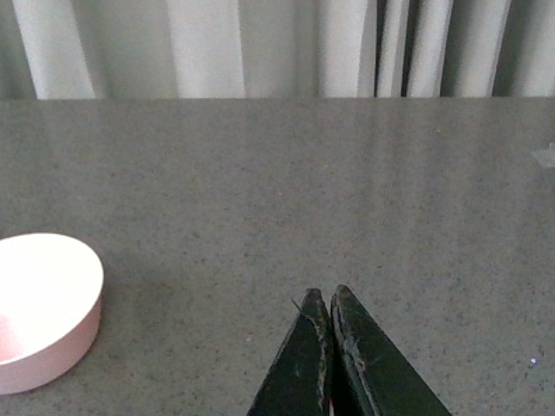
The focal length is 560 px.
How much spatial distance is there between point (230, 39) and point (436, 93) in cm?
27.2

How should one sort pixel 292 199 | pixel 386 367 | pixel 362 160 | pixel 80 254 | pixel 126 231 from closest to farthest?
pixel 386 367, pixel 80 254, pixel 126 231, pixel 292 199, pixel 362 160

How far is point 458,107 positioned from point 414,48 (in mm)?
101

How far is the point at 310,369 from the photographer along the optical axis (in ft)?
0.256

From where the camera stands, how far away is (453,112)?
2.303 feet

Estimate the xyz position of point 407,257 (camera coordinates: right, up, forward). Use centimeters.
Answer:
(10.8, -4.1, 46.8)

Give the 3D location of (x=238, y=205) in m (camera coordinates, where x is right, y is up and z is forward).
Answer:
(-0.037, 0.003, 0.533)

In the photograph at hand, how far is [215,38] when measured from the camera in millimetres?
669

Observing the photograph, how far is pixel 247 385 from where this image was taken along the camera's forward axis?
365 millimetres

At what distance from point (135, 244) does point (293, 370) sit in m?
0.425

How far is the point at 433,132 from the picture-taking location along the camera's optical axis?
2.156 feet

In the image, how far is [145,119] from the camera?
685mm

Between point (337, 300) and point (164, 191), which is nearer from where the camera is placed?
point (337, 300)

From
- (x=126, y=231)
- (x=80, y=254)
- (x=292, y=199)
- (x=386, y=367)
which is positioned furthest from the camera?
(x=292, y=199)

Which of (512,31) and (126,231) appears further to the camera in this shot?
(512,31)

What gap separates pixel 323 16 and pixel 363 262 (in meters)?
0.336

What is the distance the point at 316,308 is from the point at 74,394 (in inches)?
12.55

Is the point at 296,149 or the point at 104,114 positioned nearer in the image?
the point at 296,149

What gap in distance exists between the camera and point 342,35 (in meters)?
0.659

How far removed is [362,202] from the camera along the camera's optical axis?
1.751 feet

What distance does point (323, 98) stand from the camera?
0.736 meters

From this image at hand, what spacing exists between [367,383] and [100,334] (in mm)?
360

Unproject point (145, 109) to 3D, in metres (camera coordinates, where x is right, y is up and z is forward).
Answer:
(-0.169, 0.126, 0.709)
